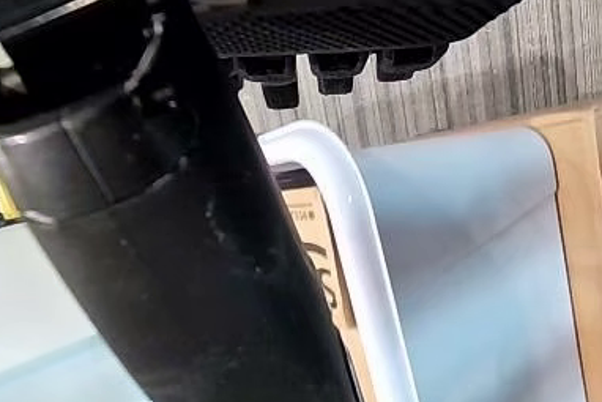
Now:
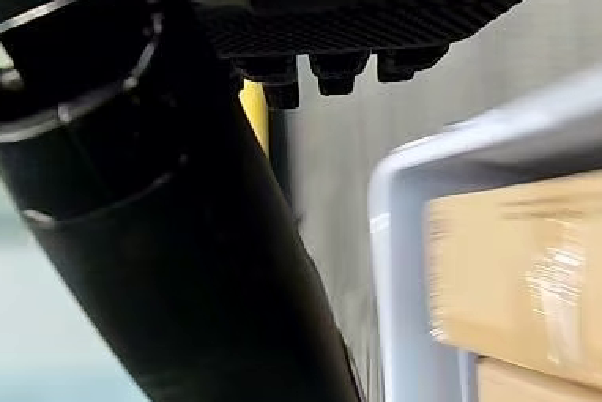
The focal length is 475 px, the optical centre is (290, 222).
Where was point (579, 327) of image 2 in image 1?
hidden
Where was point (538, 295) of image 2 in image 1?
hidden
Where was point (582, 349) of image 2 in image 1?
hidden
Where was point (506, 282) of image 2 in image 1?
hidden
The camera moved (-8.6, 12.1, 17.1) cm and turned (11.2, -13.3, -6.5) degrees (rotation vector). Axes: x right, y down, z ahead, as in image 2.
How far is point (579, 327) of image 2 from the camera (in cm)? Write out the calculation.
In image 1: hidden, so can't triangulate
Depth by eye ≈ 31.5 cm
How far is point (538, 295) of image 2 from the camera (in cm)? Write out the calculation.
In image 1: hidden, so can't triangulate
Depth by eye ≈ 34.0 cm
